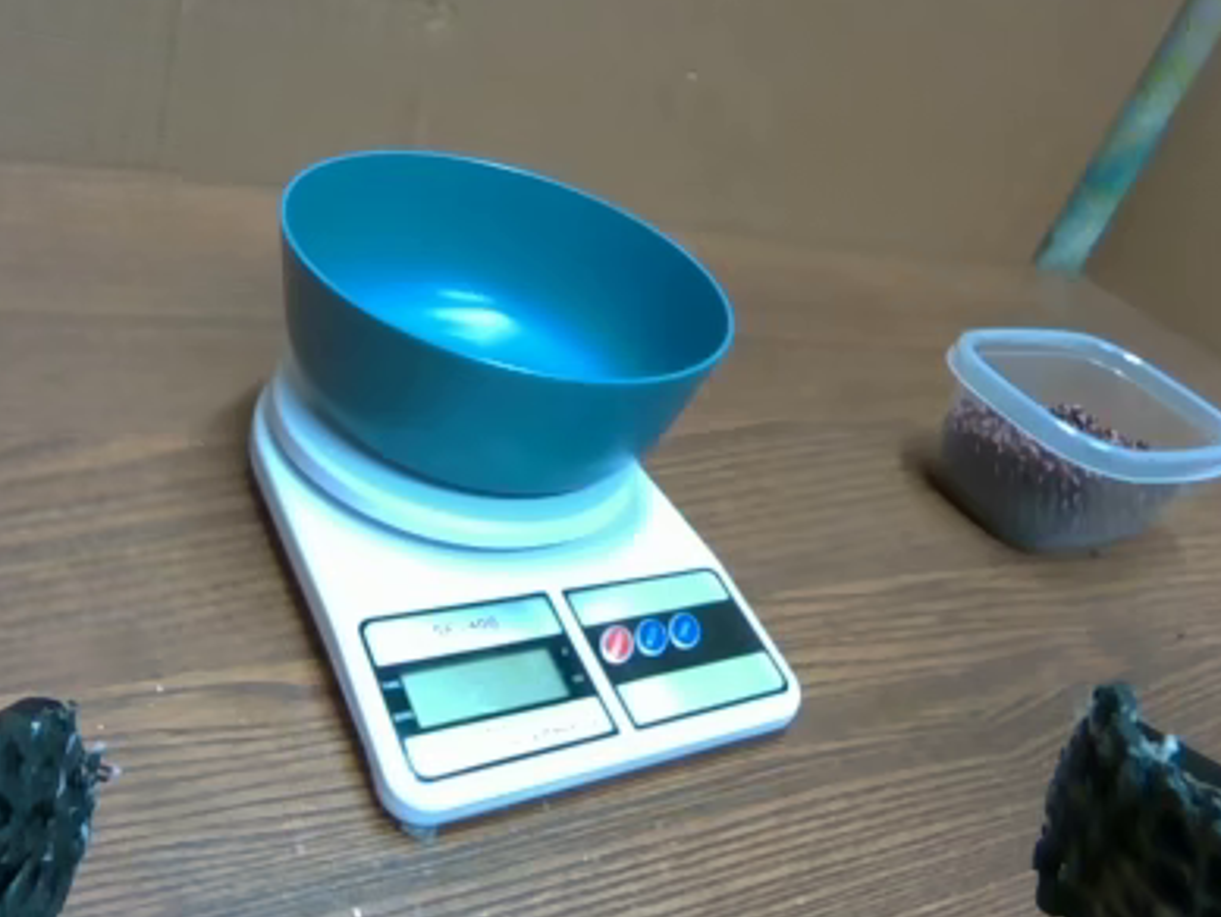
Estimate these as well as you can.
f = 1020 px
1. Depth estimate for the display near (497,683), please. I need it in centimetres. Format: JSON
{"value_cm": 30.8}
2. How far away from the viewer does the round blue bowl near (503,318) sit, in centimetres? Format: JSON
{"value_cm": 44.6}
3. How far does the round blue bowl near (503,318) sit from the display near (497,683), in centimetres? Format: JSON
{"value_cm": 18.4}
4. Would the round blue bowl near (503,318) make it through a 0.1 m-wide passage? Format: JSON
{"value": false}
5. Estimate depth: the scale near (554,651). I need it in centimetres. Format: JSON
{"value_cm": 32.5}
